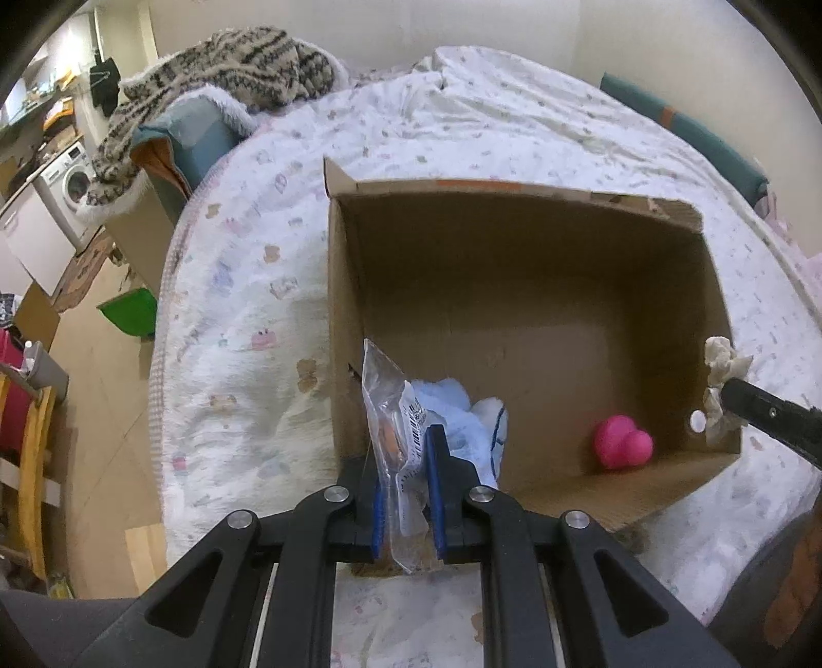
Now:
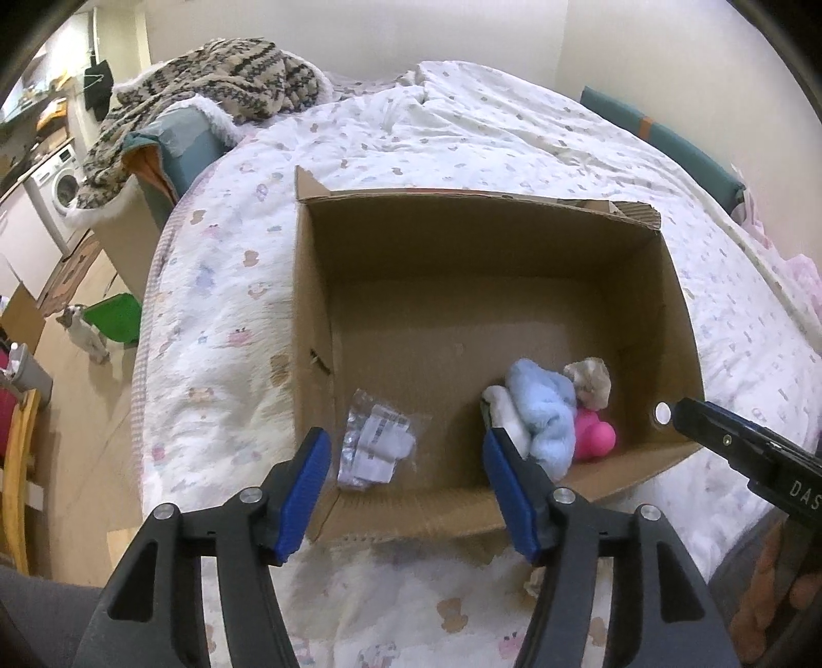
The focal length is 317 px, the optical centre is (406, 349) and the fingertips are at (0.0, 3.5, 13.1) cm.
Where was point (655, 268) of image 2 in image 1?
[697, 272]
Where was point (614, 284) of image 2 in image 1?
[650, 284]
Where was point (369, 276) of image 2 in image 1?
[402, 276]
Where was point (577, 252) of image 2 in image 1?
[617, 254]
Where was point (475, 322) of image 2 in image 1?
[512, 326]
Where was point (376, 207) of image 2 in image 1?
[407, 202]
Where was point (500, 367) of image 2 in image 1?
[538, 372]
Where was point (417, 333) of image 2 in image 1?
[454, 337]
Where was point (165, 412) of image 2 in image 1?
[184, 421]
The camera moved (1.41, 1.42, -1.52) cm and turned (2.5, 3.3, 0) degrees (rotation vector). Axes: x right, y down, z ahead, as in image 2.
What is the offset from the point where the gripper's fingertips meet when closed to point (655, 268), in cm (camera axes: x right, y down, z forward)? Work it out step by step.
Match in image 1: (697, 272)
Lens distortion: too large to triangulate
Depth ≈ 20.3 cm
Right of the camera ≈ 21.4 cm
Down from the camera ≈ -6.9 cm
From the fingertips = (right, down, depth) - fingertips = (21.4, -6.9, 20.3) - (0.0, 3.5, 13.1) = (21.4, -10.4, 7.2) cm
Between the fingers? no
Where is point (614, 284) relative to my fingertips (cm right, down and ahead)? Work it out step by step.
Match in image 1: (650, 284)
Lens distortion: too large to triangulate
Depth ≈ 26.3 cm
Right of the camera ≈ 20.8 cm
Down from the camera ≈ -6.5 cm
From the fingertips = (right, down, depth) - fingertips = (20.8, -6.5, 26.3) - (0.0, 3.5, 13.1) = (20.8, -10.0, 13.2) cm
Between the fingers? no
